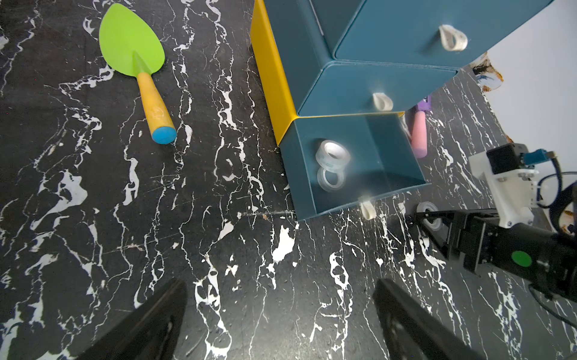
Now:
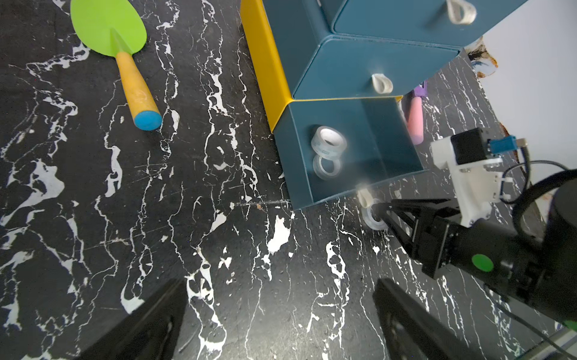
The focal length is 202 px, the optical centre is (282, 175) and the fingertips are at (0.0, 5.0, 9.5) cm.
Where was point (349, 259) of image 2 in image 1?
[352, 270]
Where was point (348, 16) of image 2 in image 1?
[348, 45]
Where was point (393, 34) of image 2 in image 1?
[391, 59]
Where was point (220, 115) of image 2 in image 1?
[229, 129]
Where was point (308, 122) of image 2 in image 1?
[313, 136]
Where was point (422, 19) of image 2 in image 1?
[418, 46]
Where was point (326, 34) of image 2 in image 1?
[328, 60]
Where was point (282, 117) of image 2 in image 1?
[287, 132]
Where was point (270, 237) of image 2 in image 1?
[275, 247]
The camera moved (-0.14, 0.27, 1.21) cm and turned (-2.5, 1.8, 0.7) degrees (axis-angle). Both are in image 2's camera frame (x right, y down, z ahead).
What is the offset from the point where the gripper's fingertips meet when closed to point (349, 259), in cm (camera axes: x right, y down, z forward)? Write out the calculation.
Match in image 1: (352, 270)
Lens distortion: small
With the camera's turn undone = (352, 270) rotated by (2.5, -1.8, -0.7) degrees = (345, 258)
Parallax in x = 345 - 349 = -4 px, too small to triangulate
Depth ≈ 26.8 cm
Right of the camera ≈ 8.9 cm
Down from the camera ≈ 10.4 cm
Offset = (right, down, depth) - fingertips = (8.9, 10.4, 26.8) - (0.0, 5.0, 9.5) = (8.9, 5.4, 17.3) cm
Between the fingers? no
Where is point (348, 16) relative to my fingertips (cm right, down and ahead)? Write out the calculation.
Match in image 1: (348, 45)
Lens distortion: small
With the camera's turn undone = (348, 45) rotated by (2.5, -1.8, -0.7) degrees = (341, 33)
Parallax in y = 33 - 16 = 17 px
Pixels from centre = 33 - 175 = -142 px
Depth = (focal length × move down - pixels from centre × move ahead) / parallax = (202 × 0.27 - (-142) × 1.21) / 17 = (54.54 - (-171.82)) / 17 = 226.36 / 17 = 13.3 cm
Right of the camera ≈ 4.4 cm
Down from the camera ≈ -9.8 cm
Offset = (right, down, depth) - fingertips = (4.4, -9.8, 13.3) - (0.0, 5.0, 9.5) = (4.4, -14.8, 3.8) cm
Between the fingers? no
